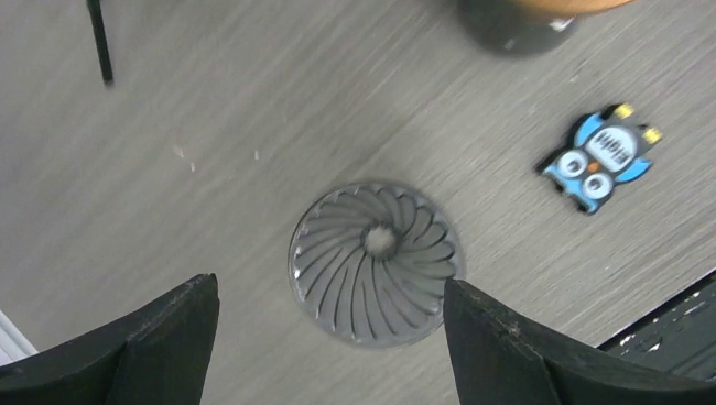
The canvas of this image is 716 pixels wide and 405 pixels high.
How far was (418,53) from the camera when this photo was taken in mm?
356

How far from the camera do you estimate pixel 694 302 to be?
35.7 centimetres

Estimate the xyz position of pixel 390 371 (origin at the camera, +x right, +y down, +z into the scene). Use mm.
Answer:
(27, 142, 394)

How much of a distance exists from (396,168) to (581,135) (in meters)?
0.130

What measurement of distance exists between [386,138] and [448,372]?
197 mm

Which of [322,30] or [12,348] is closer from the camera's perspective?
[322,30]

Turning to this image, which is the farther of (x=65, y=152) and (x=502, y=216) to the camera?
(x=65, y=152)

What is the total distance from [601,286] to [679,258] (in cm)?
5.6

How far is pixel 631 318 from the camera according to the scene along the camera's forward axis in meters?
0.364

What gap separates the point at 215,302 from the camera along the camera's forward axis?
0.468 ft

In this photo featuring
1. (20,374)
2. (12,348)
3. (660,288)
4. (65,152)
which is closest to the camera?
(20,374)

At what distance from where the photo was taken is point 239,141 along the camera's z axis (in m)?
0.381

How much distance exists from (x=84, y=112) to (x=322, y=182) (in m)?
0.212

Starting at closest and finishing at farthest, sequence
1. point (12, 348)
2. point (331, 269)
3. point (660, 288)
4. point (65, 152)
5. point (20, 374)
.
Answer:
point (20, 374) < point (331, 269) < point (660, 288) < point (65, 152) < point (12, 348)

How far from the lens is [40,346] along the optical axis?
1.417ft

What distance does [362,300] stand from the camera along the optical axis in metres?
0.330

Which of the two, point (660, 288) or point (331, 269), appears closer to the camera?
point (331, 269)

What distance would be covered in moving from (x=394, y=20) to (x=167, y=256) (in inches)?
10.50

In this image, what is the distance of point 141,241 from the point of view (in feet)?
1.324

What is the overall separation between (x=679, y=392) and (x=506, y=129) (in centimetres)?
32.7

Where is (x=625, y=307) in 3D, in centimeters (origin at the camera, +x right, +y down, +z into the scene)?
(20.2, 8.0, 36.4)

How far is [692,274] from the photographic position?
1.164ft

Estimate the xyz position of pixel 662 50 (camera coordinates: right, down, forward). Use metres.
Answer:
(0.208, -0.104, 0.338)
